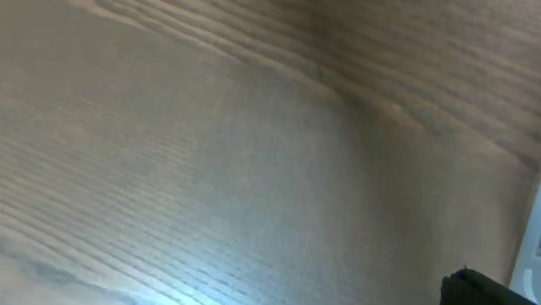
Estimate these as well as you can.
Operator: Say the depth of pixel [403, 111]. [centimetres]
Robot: It's about 37.1 centimetres away.
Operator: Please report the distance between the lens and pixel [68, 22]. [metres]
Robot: Close to 0.365 metres.
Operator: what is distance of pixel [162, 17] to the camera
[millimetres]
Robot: Pixel [162, 17] sits about 368 millimetres away.
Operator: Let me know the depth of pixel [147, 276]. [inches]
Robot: Its depth is about 13.9 inches.
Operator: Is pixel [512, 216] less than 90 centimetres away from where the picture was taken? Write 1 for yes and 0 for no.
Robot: 1
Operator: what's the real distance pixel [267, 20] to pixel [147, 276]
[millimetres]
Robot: About 210 millimetres apart.
